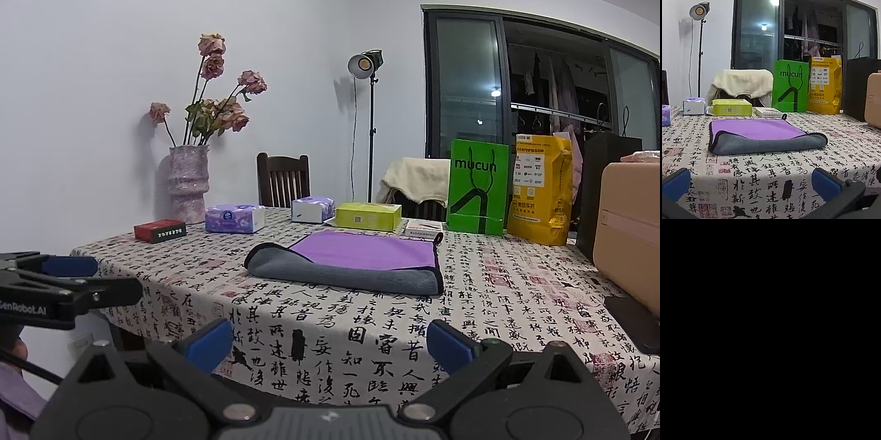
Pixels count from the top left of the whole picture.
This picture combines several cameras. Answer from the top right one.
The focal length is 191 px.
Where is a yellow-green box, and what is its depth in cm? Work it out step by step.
Position in the image: (731, 107)
Opposite edges: (712, 107), (751, 107)
Size in pixels = 751 - 712 = 39 px
Real size: about 16.9 cm
Depth = focal length * real size / size in pixels = 191 * 16.9 / 39 = 82.8 cm
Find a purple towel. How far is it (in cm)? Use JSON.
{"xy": [757, 131], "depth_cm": 57.6}
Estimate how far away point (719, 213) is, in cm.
32.1
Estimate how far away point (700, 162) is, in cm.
36.1
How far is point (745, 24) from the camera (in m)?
2.258
